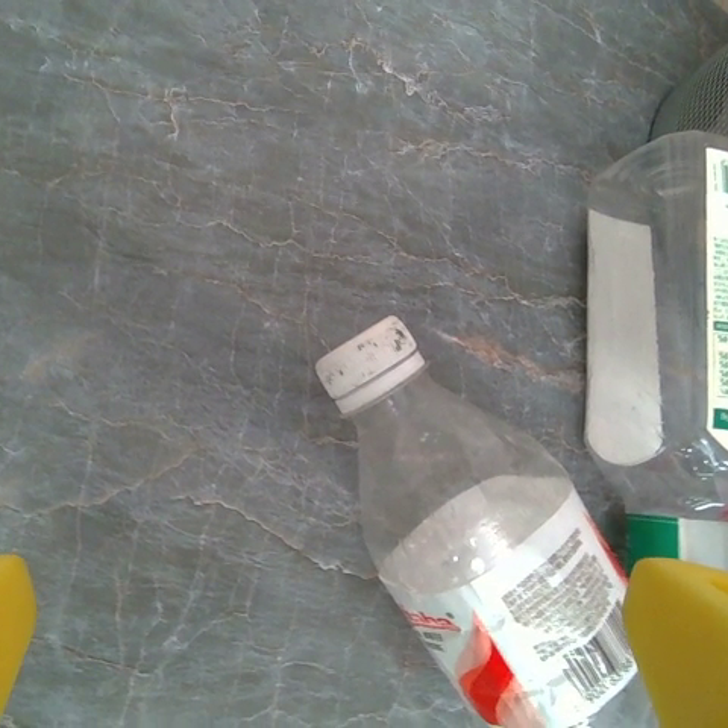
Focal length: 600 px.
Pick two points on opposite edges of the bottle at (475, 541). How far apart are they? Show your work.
Real span ≈ 6.4 cm
Edges: (389, 591), (573, 487)
Span in the image = √((573 - 389)² + (591 - 487)²) = 211 px
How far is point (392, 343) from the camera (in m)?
0.179
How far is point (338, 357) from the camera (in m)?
0.180
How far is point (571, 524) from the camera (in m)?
0.169
